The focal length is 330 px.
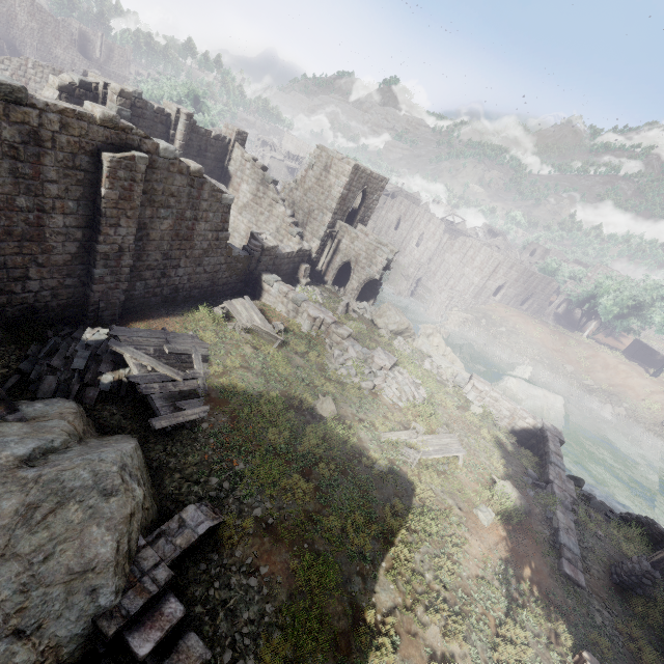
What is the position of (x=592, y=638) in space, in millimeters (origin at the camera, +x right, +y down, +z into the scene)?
(7516, 8830, 9562)

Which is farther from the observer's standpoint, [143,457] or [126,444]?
[143,457]

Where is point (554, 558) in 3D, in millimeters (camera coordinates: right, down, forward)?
(7866, 8012, 11734)

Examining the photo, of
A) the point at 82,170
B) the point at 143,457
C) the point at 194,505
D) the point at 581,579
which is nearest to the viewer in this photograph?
the point at 194,505

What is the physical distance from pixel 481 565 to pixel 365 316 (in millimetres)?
18430

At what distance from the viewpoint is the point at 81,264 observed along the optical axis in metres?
12.0

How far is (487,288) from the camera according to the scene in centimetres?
4825

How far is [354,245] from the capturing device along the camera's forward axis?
92.0ft

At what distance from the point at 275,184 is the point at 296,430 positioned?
64.0 feet

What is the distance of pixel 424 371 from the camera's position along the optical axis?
2100 cm

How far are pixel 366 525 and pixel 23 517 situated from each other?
26.9 ft

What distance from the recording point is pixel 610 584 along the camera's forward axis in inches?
459

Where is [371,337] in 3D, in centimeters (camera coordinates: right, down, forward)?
(271, 39, 2256)

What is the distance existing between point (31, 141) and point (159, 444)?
906cm

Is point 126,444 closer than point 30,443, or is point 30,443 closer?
point 30,443

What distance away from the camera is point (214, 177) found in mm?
25859

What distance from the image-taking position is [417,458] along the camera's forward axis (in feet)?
42.3

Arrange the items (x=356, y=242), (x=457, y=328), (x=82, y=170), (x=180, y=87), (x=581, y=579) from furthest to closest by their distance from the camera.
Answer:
(x=180, y=87)
(x=457, y=328)
(x=356, y=242)
(x=581, y=579)
(x=82, y=170)

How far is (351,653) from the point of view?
7.27 m

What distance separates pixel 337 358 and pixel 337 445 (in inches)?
238

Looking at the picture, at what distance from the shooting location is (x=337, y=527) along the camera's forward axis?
9633 mm

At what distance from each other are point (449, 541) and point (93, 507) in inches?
392

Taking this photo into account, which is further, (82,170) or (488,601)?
(82,170)
